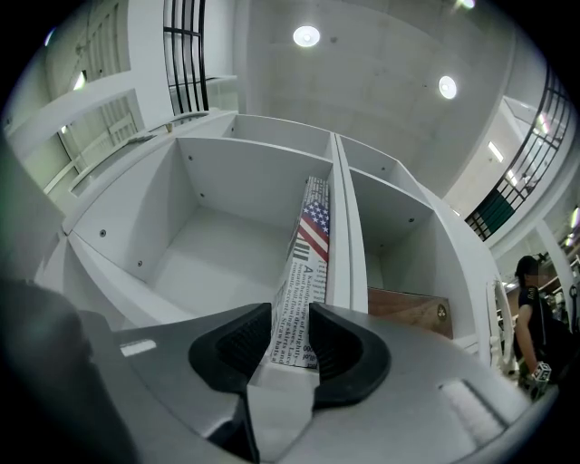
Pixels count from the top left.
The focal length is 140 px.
How far does the camera sit from the spot at (199, 118)? A rough figure will do. Answer in a sentence. Answer: The depth is 33 cm.
Nearer to camera: the spot at (228, 291), or the spot at (337, 174)? Tell me briefly. Answer: The spot at (337, 174).
What's the depth to the spot at (326, 229)? A rough figure will do. Answer in a sentence. Answer: The spot at (326, 229) sits about 17 cm away.
